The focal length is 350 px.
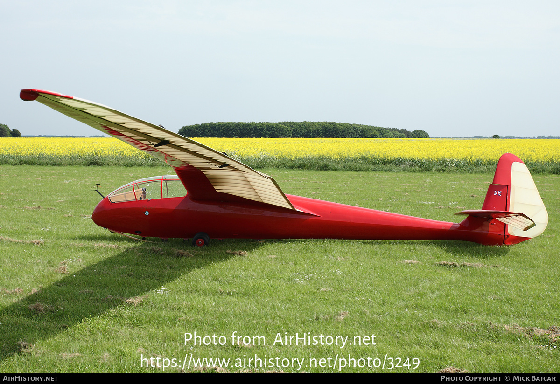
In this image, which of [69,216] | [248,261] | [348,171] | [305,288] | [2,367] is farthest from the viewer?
[348,171]

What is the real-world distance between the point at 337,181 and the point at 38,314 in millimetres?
15810

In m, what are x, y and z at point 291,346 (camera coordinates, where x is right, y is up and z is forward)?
(0.13, -1.74, 3.94)

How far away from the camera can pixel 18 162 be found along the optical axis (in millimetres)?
26672

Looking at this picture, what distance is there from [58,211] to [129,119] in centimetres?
898

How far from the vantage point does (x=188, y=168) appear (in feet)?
22.1

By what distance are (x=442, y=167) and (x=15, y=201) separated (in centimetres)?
2407

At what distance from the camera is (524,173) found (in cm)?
734

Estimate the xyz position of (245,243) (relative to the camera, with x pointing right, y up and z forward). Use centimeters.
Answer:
(-77, -116, 786)

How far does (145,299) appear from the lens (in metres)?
5.05

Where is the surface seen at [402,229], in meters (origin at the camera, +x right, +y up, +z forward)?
(2.54, -0.78, 7.22)

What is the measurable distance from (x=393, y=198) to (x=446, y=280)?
8268 millimetres

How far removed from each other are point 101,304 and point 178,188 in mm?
3104

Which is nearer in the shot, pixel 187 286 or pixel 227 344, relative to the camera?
pixel 227 344

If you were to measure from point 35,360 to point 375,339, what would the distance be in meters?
3.70

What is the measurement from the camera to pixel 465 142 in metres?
41.2

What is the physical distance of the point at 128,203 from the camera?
7422 millimetres

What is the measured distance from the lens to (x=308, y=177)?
2120 centimetres

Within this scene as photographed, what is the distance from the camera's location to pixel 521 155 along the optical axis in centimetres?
2642

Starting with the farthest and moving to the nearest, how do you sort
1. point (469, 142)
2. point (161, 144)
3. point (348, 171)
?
point (469, 142), point (348, 171), point (161, 144)

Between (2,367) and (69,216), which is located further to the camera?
(69,216)

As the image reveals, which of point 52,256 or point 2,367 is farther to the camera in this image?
point 52,256

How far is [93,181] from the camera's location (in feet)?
58.5
